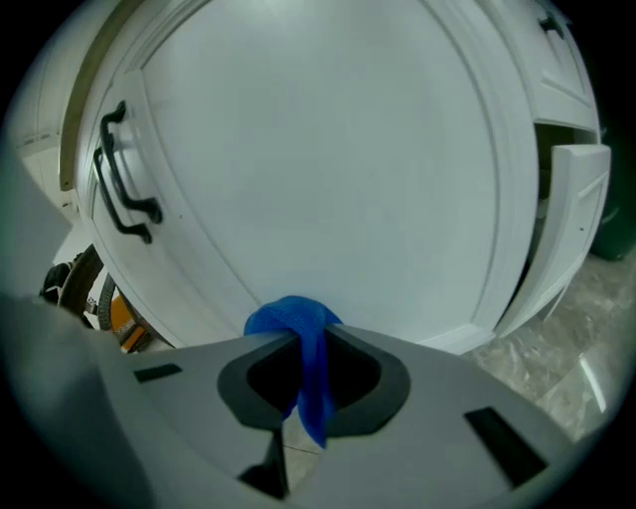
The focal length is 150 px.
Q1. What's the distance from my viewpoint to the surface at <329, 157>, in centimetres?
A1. It's 6.7 centimetres away.

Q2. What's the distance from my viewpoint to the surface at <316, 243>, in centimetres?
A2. It's 9.1 centimetres away.

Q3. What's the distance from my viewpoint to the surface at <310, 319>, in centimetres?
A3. It's 9.7 centimetres away.

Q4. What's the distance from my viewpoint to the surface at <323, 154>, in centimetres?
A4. It's 6.6 centimetres away.

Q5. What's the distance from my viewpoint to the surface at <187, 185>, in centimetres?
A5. It's 7.7 centimetres away.

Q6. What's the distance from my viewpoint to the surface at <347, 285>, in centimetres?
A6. It's 10.6 centimetres away.

